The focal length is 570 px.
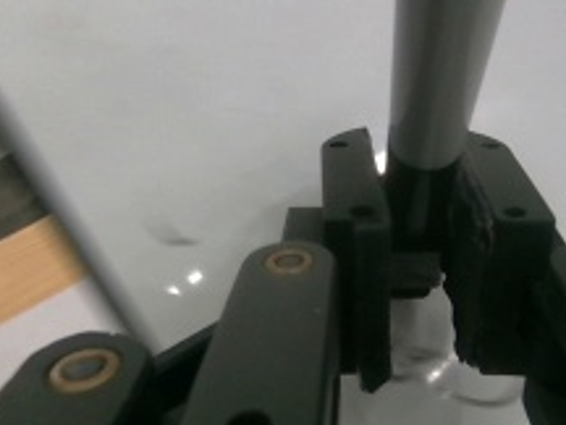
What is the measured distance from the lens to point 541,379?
77 mm

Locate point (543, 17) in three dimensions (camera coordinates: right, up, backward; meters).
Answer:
(0.068, 0.051, -0.141)

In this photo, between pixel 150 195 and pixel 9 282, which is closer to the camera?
pixel 150 195

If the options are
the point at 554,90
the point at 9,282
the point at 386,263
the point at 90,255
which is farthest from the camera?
the point at 9,282

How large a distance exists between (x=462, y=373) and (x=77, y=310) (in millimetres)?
235

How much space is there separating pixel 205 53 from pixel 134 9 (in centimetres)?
1.6

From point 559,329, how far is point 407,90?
1.58 inches

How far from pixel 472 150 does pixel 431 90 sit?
2.5 centimetres

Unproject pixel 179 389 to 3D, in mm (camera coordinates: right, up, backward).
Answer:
(-13, -23, -77)

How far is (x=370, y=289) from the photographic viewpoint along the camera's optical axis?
8.5 centimetres

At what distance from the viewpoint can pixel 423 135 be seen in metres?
0.088

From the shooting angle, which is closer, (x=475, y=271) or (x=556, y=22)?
(x=475, y=271)

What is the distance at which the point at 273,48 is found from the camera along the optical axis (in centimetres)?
12.4

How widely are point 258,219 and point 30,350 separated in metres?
0.215

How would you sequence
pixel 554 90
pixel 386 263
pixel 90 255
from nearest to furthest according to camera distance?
pixel 386 263 → pixel 90 255 → pixel 554 90

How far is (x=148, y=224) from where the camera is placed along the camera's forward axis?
111mm

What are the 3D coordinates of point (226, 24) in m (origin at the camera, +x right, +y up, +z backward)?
(-0.011, 0.039, -0.123)

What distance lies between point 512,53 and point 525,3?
16mm

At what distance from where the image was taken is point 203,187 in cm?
11.4

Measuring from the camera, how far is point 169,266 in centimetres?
10.9

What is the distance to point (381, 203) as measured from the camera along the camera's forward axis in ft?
0.290

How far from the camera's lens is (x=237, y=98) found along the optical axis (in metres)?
0.120
